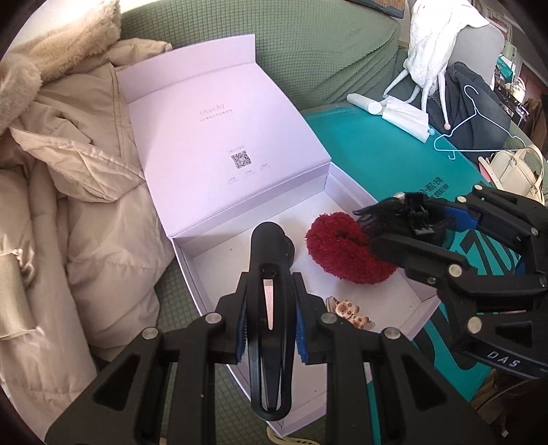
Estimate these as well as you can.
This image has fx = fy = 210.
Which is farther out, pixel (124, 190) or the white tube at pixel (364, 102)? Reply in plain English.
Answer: The white tube at pixel (364, 102), I'd say.
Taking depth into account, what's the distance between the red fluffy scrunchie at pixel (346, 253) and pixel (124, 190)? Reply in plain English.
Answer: About 29 centimeters apart.
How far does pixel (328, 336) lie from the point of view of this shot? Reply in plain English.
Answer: Roughly 7 centimeters from the viewpoint.
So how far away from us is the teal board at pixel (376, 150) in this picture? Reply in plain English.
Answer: Its depth is about 43 centimeters.
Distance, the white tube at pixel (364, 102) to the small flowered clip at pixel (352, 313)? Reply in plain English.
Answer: Best guess: 59 centimeters.
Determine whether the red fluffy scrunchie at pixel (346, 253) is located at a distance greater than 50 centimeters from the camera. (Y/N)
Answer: N
